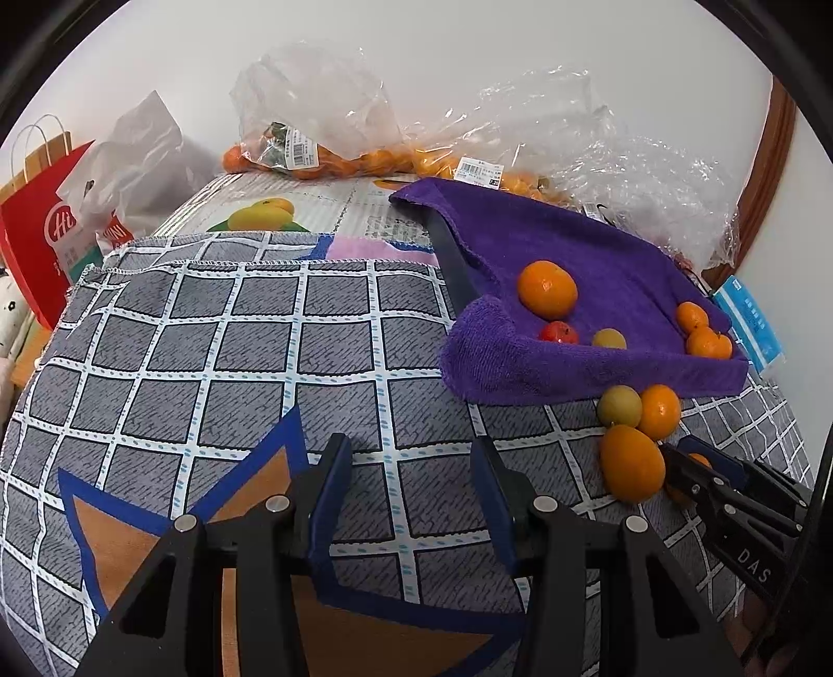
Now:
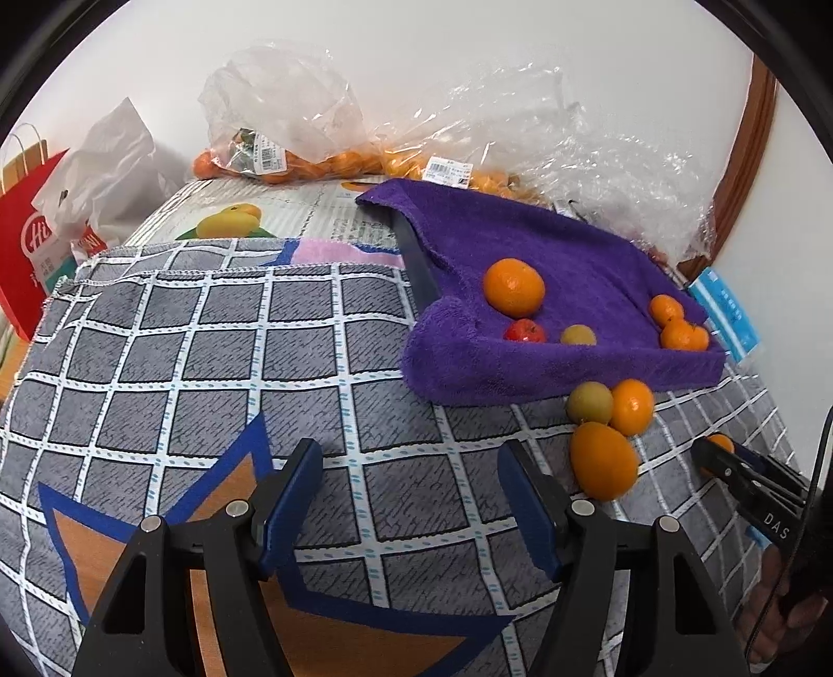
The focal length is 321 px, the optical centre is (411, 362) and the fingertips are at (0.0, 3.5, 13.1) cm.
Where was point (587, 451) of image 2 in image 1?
[616, 454]
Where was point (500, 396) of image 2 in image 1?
[534, 396]
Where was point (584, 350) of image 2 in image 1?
[616, 353]
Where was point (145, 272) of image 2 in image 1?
[176, 262]
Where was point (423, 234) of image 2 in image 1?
[458, 233]
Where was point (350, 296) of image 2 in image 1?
[386, 293]
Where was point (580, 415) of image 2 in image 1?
[610, 418]
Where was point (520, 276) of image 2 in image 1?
[553, 278]
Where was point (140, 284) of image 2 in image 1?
[170, 273]
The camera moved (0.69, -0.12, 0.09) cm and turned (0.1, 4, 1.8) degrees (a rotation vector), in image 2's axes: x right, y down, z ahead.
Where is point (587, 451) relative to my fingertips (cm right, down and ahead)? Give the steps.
In image 1: (616, 454)
Lens distortion: too large to triangulate
Depth by eye: about 12.8 cm
Right of the camera: about 8.1 cm
Down from the camera: about 4.1 cm
From the fingertips = (right, down, depth) - fingertips = (8.1, 4.1, 12.8) - (0.0, 3.5, 13.1) = (8.1, 0.6, -0.3) cm
Between the fingers? no
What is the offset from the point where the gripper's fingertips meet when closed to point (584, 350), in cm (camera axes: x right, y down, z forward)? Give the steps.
In image 1: (616, 353)
Lens distortion: too large to triangulate
Depth by eye: about 14.4 cm
Right of the camera: about 8.7 cm
Down from the camera: about -0.6 cm
From the fingertips = (right, down, depth) - fingertips = (8.7, -0.6, 14.4) - (0.0, 3.5, 13.1) = (8.7, -4.1, 1.3) cm
Between the fingers? no
